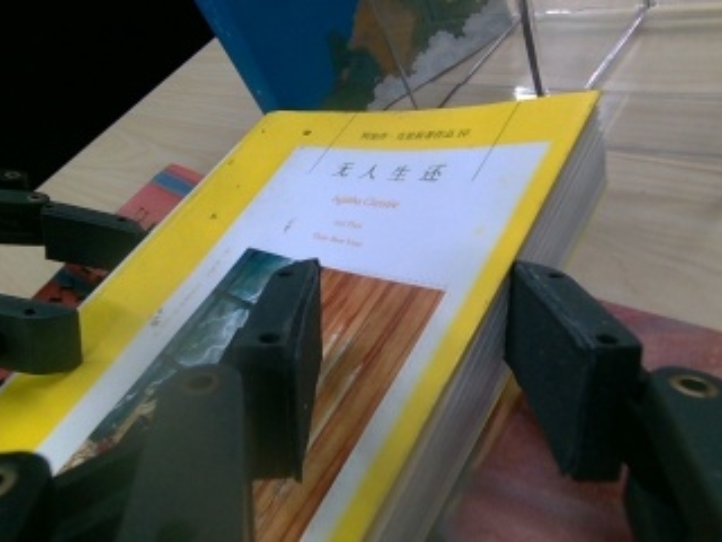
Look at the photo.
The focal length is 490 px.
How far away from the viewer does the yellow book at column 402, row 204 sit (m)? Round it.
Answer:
approx. 0.13 meters
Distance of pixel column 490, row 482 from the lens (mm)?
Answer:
approx. 93 millimeters
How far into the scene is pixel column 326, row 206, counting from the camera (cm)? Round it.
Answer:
approx. 15 centimeters
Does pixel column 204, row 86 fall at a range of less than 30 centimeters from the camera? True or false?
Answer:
false
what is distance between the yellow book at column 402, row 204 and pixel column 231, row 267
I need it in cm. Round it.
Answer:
approx. 6 centimeters
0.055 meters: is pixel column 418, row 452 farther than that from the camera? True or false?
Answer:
true
